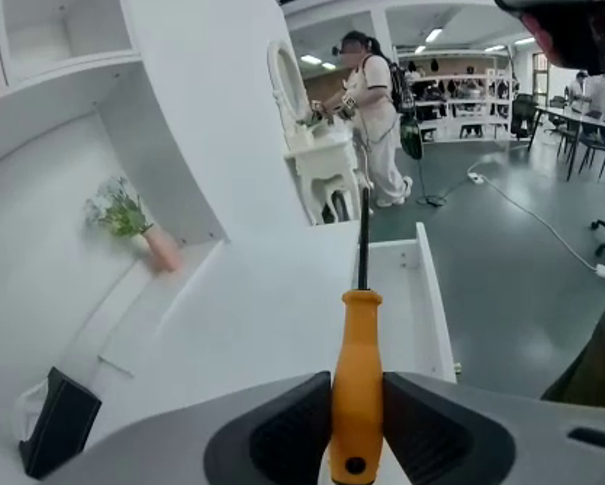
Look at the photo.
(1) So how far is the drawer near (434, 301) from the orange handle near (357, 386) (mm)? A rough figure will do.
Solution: 243 millimeters
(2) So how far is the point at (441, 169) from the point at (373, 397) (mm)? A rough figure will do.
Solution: 3136 millimeters
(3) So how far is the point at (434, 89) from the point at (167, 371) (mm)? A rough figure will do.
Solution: 4901 millimeters
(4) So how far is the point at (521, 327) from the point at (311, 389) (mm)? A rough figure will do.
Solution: 1424 millimeters
